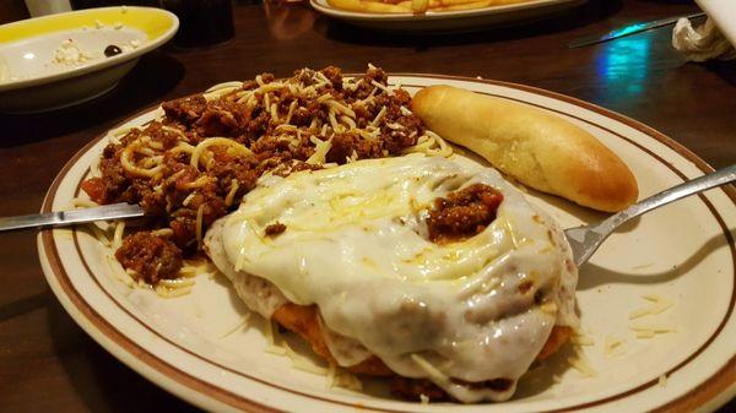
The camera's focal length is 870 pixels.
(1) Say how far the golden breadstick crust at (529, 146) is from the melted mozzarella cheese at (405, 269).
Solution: 14.2 cm
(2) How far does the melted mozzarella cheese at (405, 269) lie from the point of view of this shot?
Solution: 32.8 cm
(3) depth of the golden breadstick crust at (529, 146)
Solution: 44.0 cm
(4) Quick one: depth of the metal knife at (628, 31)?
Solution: 69.4 cm
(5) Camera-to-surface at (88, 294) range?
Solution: 35.1 cm
